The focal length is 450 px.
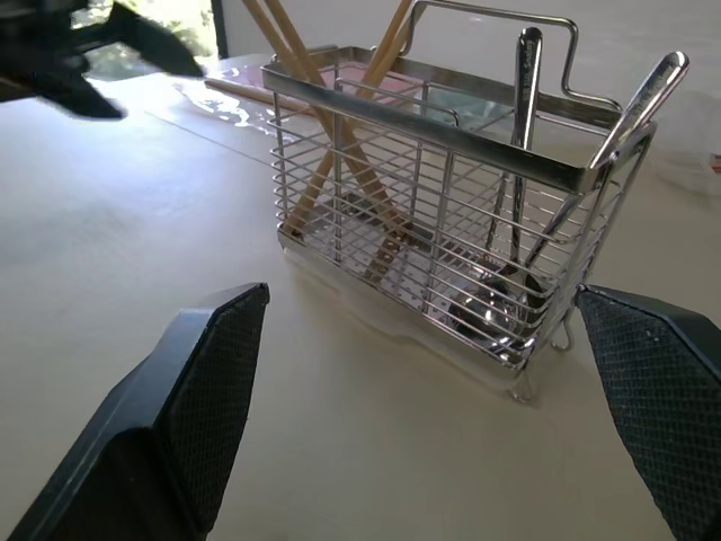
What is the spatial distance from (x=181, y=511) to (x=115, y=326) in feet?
0.842

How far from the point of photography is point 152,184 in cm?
44.6

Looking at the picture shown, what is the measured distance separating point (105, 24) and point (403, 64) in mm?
191

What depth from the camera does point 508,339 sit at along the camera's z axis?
265 mm

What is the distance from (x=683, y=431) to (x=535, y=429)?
0.591ft

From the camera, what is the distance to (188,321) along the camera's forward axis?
0.075 meters

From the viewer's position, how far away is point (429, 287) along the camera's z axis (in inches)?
10.81

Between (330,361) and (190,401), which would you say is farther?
(330,361)

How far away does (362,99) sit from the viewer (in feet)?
0.735

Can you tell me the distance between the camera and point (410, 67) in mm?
284

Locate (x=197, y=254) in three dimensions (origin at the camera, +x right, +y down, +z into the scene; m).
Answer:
(-0.124, -0.013, 0.352)

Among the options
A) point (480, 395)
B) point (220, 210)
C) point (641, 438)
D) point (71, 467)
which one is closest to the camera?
point (71, 467)

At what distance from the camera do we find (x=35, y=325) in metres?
0.282

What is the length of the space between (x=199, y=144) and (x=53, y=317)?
302mm

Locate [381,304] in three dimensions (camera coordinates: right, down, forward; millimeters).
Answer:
(18, 24, 310)

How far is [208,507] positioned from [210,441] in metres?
0.010

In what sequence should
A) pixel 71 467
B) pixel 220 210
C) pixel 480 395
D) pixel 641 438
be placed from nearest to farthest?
pixel 71 467 → pixel 641 438 → pixel 480 395 → pixel 220 210

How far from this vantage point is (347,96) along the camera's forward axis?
8.96 inches

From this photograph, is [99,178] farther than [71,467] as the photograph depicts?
Yes

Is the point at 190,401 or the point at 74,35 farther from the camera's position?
the point at 74,35

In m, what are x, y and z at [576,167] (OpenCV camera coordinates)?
(0.088, -0.041, 0.175)

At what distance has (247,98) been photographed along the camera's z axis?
66.6 cm

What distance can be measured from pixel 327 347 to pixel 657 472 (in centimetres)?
21.8
